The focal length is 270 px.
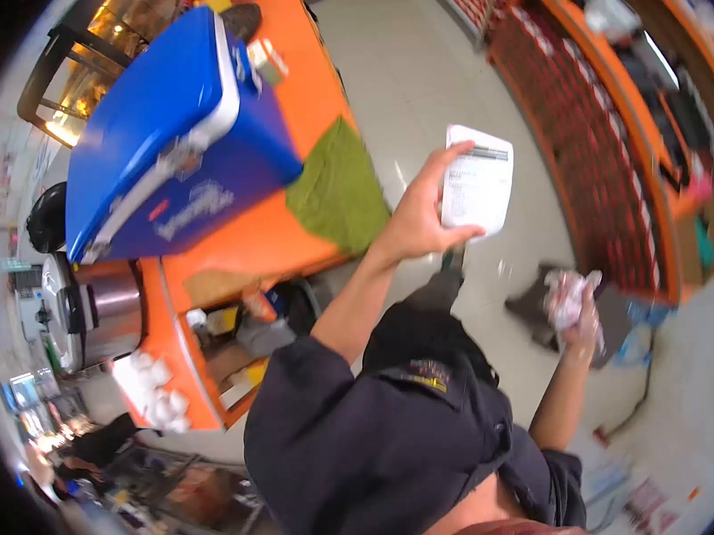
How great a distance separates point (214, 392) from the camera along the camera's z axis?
0.74 metres

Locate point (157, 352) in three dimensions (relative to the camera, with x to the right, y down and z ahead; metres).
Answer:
(-0.712, 0.297, 0.738)

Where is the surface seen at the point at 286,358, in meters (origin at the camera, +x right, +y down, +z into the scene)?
(-0.097, 0.123, 0.348)

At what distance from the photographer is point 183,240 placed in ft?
1.89

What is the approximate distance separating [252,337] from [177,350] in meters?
0.33

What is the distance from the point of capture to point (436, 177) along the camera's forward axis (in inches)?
10.41

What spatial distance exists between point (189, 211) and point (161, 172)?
162 millimetres

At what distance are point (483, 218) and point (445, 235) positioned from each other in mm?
54

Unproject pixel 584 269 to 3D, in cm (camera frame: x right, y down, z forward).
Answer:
(113.3, 1.1, 102.3)

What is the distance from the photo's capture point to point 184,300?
68.5cm

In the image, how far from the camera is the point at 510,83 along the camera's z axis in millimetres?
1160

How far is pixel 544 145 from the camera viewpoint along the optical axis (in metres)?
1.08

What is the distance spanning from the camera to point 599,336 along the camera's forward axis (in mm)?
301

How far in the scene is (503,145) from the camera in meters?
0.25

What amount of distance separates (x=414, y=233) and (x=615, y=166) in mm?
1054

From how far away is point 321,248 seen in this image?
23.63 inches
